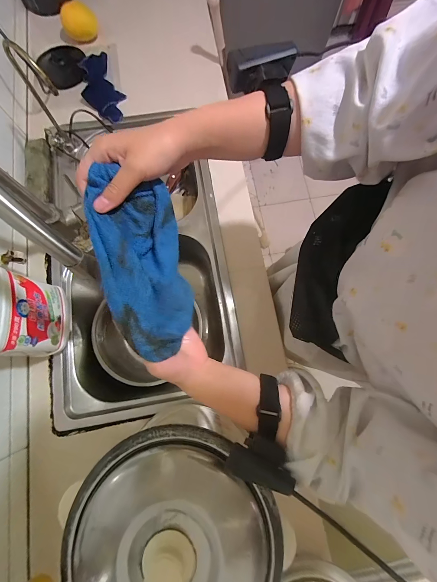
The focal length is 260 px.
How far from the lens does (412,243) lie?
23.7 centimetres

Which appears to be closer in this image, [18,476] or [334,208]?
[334,208]

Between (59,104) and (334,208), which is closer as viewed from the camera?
(334,208)

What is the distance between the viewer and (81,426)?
512mm

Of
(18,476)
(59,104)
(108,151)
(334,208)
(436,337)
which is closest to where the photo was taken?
(436,337)

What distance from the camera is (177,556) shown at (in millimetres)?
277

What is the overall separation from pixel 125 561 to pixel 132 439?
118 mm

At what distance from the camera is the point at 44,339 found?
1.528 feet

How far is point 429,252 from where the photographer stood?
22.2 cm

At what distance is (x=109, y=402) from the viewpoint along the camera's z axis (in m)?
0.543

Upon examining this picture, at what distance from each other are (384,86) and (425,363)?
0.244 meters

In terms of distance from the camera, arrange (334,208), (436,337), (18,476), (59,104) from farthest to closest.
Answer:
(59,104)
(18,476)
(334,208)
(436,337)

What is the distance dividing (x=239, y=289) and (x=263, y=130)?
0.356 metres

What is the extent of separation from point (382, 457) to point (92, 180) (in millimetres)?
361

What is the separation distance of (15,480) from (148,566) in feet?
1.175

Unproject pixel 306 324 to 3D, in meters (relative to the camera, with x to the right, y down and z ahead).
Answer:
(0.127, 0.049, 0.372)

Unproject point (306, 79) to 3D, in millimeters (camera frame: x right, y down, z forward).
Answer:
(90, -217, 263)

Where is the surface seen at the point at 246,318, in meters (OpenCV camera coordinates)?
(0.064, 0.062, 0.579)

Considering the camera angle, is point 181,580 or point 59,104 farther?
point 59,104

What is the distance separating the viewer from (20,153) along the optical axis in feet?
2.107

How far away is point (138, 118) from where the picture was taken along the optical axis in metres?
0.661

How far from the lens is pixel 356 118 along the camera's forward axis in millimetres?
256

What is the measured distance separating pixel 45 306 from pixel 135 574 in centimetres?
41.2
